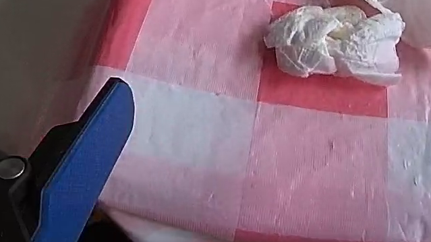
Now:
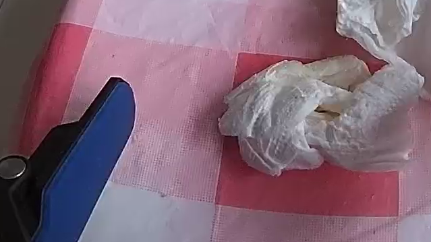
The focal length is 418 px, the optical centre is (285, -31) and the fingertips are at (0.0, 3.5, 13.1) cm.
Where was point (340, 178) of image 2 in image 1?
[347, 86]
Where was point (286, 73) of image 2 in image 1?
[310, 12]
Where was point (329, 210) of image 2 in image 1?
[339, 109]
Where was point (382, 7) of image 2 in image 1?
out of view
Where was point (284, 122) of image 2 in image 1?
[313, 35]
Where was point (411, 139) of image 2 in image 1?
[396, 64]
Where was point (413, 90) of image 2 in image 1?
[398, 28]
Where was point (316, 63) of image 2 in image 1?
[330, 9]
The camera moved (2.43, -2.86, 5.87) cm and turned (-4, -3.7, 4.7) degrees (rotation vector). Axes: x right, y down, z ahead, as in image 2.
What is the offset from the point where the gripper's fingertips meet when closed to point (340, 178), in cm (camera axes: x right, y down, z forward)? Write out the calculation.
Same point in image 1: (347, 86)
Lens distortion: too large to triangulate
Depth ≈ 11.8 cm
Right of the camera ≈ 1.7 cm
Down from the camera ≈ 6.6 cm
From the fingertips = (right, down, depth) - fingertips = (1.7, 6.6, 11.8) - (0.0, 3.5, 13.1) = (1.7, 3.1, -1.3) cm
Between the fingers? no
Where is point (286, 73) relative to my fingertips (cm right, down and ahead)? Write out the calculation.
Same point in image 1: (310, 12)
Lens distortion: small
With the camera's turn undone = (310, 12) rotated by (4, 3.7, -4.7) degrees = (339, -20)
Shift in y = -20 - 73 = -93 px
Pixels from centre = -20 - (-31) = 11 px
Depth = (focal length * move down - pixels from centre * move ahead) / shift = (418 * (-2.86) - 11 * 5.87) / (-93) = (-1195.48 - 64.57) / (-93) = -1260.05 / (-93) = 13.5 cm
Right of the camera = (x - centre x) * depth / focal length = (286 - 285) * 13.5 / 418 = 0.0 cm
Down from the camera = (y - centre y) * depth / focal length = (73 - (-31)) * 13.5 / 418 = 3.4 cm
From the fingertips = (right, down, depth) - fingertips = (0.0, 3.4, 13.5) - (0.0, 3.5, 13.1) = (0.0, -0.1, 0.4) cm
Between the fingers? yes
